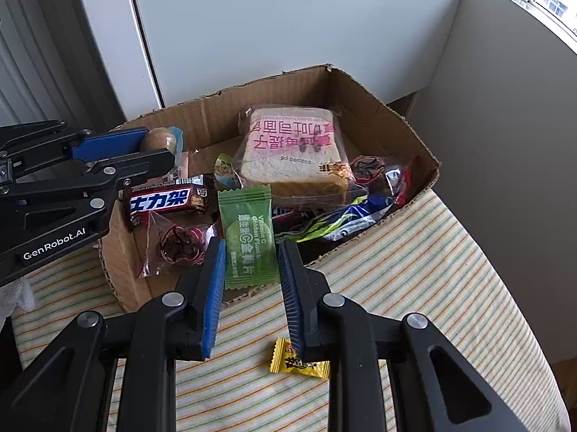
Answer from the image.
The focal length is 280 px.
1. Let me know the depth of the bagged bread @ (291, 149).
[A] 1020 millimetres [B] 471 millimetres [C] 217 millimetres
C
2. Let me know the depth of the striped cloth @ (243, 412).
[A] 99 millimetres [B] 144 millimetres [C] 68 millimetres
B
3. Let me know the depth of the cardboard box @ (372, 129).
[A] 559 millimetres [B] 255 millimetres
B
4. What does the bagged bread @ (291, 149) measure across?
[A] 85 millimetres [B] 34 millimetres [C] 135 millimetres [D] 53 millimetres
A
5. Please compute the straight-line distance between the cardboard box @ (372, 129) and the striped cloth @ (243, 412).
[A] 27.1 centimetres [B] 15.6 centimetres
A
